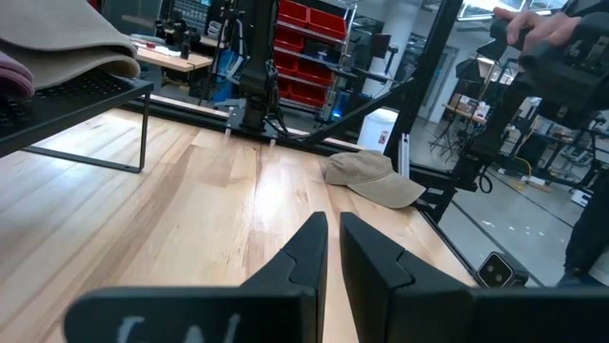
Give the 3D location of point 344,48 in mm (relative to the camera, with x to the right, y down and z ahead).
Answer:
(558, -1857, 4502)

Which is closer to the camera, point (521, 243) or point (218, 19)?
point (521, 243)

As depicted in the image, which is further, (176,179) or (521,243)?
(521,243)

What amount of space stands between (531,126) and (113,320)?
5.73 m

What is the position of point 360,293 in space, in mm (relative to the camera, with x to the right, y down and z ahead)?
(14, 31, 80)

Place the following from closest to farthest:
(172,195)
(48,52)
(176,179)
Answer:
(48,52)
(172,195)
(176,179)

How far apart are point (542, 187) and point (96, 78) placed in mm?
5608

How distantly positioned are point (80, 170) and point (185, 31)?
2.39m

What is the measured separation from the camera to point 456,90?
4.52m

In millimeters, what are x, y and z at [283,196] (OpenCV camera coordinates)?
(-40, 37, 525)

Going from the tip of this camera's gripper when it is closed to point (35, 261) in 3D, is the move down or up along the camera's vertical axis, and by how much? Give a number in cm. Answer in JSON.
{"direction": "down", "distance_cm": 5.9}

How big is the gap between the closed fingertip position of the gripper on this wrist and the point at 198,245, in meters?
0.29

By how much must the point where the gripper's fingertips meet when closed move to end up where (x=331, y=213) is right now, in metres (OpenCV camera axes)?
(0.031, 0.046, 0.407)

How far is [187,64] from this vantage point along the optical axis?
6.017ft

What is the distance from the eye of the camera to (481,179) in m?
0.88

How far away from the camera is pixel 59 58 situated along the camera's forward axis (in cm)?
28.0

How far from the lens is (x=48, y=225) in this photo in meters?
0.32

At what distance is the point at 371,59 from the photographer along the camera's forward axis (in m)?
4.24

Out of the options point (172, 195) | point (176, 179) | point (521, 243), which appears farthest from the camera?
point (521, 243)

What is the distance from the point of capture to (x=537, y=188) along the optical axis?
4548mm

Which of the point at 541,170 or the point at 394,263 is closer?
the point at 394,263

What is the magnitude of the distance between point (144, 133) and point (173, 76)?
2226 mm

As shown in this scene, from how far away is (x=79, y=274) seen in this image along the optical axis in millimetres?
275

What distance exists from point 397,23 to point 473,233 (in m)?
3.10

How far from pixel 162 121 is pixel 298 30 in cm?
422.8

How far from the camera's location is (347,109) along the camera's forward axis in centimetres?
457.5

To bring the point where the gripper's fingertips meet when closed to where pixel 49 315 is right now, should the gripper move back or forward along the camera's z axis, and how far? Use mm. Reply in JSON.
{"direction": "forward", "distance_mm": 126}
